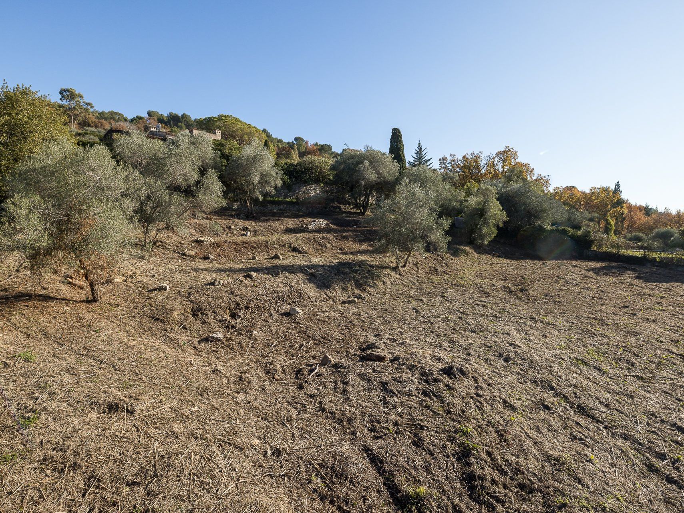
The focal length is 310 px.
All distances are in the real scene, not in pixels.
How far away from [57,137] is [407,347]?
71.4ft

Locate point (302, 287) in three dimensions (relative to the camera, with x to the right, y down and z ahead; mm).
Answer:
(-1557, 1251, 12238)

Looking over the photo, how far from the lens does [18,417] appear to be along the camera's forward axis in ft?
16.1

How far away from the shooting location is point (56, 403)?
531cm

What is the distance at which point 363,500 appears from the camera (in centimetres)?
441

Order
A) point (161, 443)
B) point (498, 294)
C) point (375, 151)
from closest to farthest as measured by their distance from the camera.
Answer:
point (161, 443) < point (498, 294) < point (375, 151)

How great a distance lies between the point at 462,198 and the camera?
1046 inches

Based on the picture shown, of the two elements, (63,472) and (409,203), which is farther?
(409,203)

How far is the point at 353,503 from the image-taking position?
171 inches

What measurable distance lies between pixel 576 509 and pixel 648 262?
1015 inches

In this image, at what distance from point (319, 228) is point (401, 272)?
9.68 m

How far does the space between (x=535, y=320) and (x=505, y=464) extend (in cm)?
769

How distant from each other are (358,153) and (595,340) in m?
24.5

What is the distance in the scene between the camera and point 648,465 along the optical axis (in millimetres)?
5090

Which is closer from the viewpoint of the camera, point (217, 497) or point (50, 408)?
point (217, 497)

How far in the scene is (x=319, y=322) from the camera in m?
10.3

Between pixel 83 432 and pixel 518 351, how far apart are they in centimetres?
966

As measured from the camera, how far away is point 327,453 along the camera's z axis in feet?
16.8

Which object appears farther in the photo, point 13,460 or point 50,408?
point 50,408

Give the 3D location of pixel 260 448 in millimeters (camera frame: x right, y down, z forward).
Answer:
(-1387, 3273, 5200)

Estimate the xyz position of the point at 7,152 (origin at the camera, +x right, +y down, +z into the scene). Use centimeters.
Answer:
(-1686, -525, 1526)

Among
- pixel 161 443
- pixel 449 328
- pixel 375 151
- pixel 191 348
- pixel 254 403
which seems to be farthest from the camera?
pixel 375 151

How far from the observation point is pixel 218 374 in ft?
23.8
